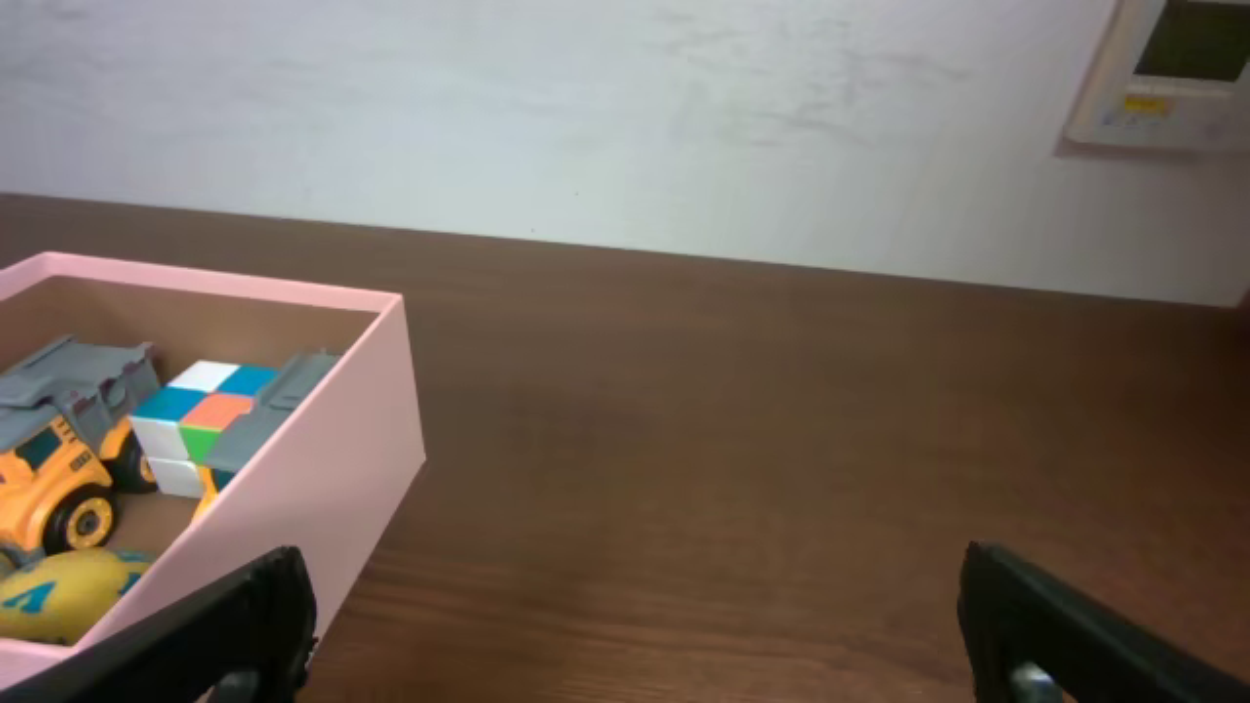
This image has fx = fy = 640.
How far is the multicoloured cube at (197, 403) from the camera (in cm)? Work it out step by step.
Actual size ≈ 6.1 cm
Edge pixels: (154, 474), (223, 363)
Size in pixels = sqrt((223 - 154)^2 + (474 - 363)^2) = 131 px
Depth = focal length * actual size / size in pixels = 640 * 6.1 / 131 = 29.8 cm
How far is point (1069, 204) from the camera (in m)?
0.567
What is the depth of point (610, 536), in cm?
31.5
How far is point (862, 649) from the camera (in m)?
0.271
